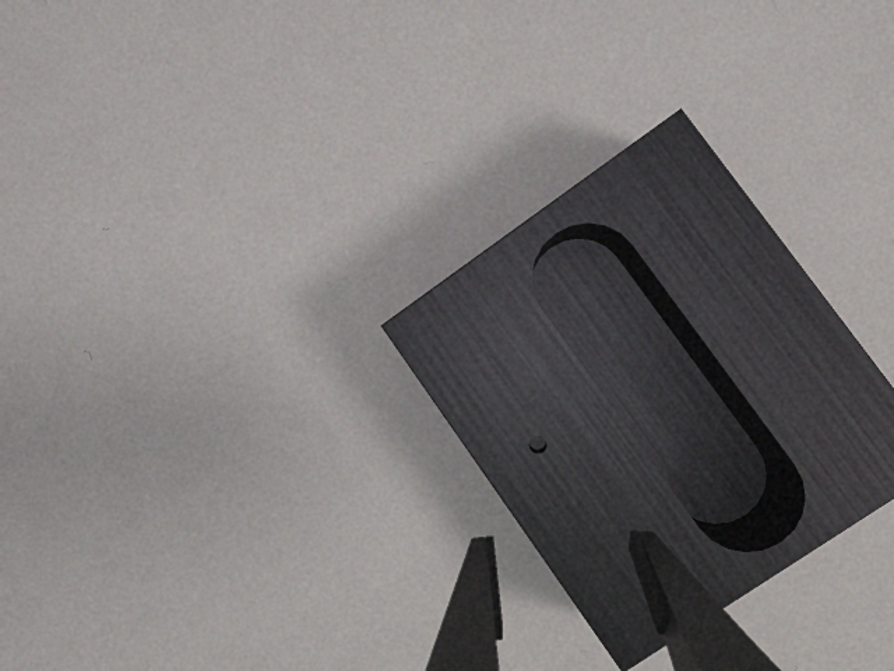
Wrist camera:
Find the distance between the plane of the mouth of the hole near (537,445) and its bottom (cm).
0.7

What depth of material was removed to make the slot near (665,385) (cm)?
2.5

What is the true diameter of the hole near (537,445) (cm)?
0.4

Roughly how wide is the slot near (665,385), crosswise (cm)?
2.7

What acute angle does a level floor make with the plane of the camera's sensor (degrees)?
6

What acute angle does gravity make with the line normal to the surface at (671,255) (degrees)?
0

